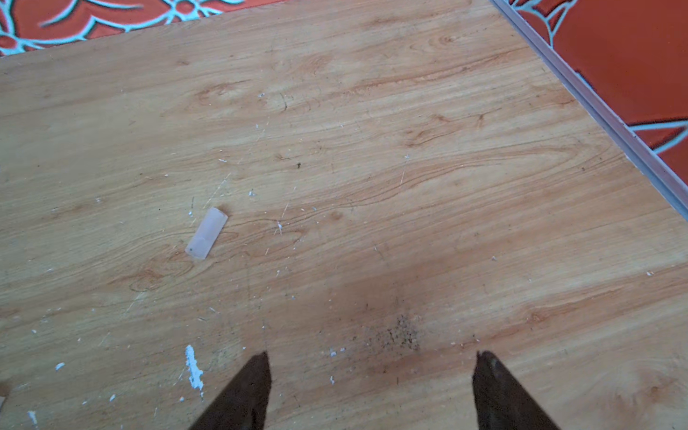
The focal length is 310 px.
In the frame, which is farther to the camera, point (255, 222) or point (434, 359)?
point (255, 222)

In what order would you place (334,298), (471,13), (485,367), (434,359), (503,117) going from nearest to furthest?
1. (485,367)
2. (434,359)
3. (334,298)
4. (503,117)
5. (471,13)

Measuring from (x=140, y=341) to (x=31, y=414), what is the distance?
0.067 meters

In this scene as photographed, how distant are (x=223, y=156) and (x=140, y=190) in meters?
0.075

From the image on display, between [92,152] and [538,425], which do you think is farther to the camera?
[92,152]

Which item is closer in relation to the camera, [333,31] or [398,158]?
[398,158]

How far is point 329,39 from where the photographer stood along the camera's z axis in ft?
1.243

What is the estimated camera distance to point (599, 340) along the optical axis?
7.72 inches

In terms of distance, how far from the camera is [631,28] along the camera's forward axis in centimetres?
29.1

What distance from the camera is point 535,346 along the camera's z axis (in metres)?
0.200

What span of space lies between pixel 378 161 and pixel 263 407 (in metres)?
0.219

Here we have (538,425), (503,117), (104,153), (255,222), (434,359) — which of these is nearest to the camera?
(538,425)

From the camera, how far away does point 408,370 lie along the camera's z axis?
0.204 meters

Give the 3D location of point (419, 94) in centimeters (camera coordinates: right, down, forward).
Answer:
(8.1, -12.1, 31.8)

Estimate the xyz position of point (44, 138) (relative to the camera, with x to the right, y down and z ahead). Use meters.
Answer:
(-0.304, -0.075, 0.346)

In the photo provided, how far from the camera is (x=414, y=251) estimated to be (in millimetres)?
240

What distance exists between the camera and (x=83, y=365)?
23.4 cm

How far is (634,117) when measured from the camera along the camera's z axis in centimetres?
31.3

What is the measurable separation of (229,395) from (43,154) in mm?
382

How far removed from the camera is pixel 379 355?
21.1 cm

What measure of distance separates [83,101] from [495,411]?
1.534ft

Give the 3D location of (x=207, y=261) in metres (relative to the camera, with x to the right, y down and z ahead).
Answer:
(-0.104, 0.032, 0.258)

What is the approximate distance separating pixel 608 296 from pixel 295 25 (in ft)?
1.389
